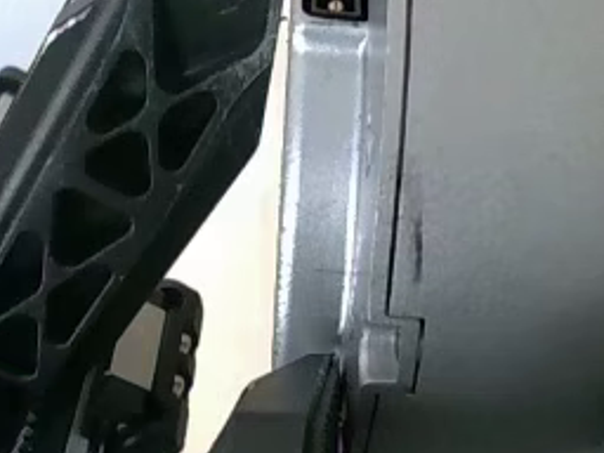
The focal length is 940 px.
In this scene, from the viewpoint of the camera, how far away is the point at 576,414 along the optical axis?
0.267ft

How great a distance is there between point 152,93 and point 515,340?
1.99 inches

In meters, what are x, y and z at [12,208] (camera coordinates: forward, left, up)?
(0.113, 0.034, 0.002)

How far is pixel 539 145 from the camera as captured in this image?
7.7cm

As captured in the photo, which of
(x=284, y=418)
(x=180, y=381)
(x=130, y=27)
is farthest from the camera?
(x=180, y=381)

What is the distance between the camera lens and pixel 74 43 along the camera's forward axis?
0.11 metres

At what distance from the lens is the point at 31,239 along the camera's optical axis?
0.11 metres

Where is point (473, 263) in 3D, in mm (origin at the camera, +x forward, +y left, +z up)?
(77, -15, -3)

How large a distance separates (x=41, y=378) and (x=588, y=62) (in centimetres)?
8.6

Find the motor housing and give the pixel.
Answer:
(536, 185)

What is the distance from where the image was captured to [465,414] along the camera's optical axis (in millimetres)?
82

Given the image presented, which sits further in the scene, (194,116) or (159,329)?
(159,329)

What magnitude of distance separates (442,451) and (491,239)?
22 mm

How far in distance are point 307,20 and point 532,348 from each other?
1.54 inches

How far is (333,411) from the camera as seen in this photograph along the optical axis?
0.269 ft

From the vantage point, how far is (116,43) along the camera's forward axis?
0.337 ft

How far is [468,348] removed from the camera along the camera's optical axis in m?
0.08

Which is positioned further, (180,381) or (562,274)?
(180,381)
